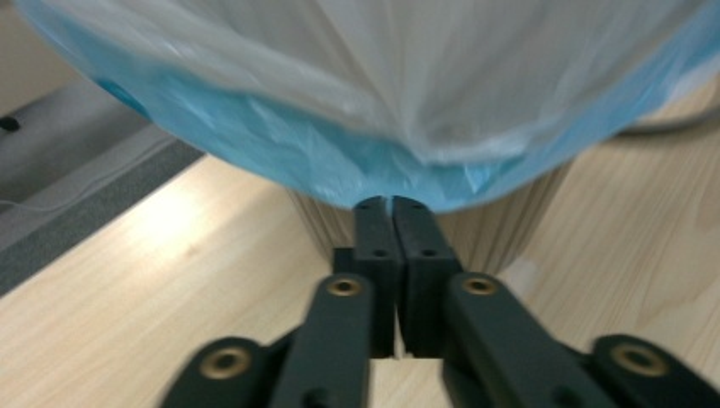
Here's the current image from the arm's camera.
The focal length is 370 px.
- How far is the spot at pixel x=340, y=323 from me, looking through this camera? (in metres) No need to be exact.
- roughly 0.06 meters
- depth check: the spot at pixel x=381, y=315 vs the spot at pixel x=629, y=259, which is farther
- the spot at pixel x=629, y=259
- Give me the depth of the spot at pixel x=489, y=325. (in metres) No need to be exact.
- roughly 0.06 meters
- camera to the spot at pixel x=170, y=167 longer than camera to the spot at pixel x=686, y=283?
- yes
- Checking: how far is the spot at pixel x=340, y=323 from the spot at pixel x=686, y=283? (in metres) No need to be exact.
- roughly 0.25 meters
